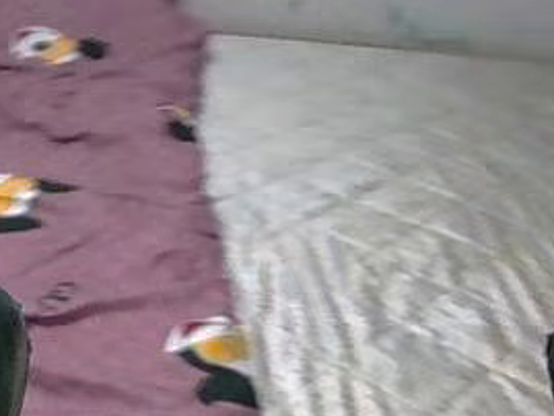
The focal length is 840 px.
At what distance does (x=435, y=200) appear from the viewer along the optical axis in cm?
101.0

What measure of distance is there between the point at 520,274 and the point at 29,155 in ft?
1.774

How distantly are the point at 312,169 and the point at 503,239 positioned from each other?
24.5 cm

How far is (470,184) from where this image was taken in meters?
1.068

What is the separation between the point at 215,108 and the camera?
1205 millimetres

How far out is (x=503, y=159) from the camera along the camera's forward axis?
3.822 ft

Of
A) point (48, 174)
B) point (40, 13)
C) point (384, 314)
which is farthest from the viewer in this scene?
point (40, 13)

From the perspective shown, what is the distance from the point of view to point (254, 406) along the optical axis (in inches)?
23.95

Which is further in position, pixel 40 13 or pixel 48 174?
pixel 40 13

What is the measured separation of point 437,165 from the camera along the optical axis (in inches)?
43.78

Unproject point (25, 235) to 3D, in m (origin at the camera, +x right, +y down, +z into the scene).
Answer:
(-0.238, 0.027, 0.789)

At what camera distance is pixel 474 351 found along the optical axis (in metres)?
0.736

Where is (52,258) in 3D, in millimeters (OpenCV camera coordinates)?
(-203, 47, 754)

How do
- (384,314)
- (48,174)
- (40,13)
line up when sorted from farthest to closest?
(40,13)
(48,174)
(384,314)

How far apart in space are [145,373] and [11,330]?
21.25 inches

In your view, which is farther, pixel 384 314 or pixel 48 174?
pixel 48 174

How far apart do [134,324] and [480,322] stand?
320mm

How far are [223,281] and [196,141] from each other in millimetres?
289

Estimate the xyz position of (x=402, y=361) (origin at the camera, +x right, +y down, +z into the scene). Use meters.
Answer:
(0.106, 0.131, 0.711)

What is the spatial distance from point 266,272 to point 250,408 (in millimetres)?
227

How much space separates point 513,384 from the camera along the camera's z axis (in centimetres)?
70.2

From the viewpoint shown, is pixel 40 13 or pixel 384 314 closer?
pixel 384 314

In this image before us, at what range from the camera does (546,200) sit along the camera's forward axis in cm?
105.1
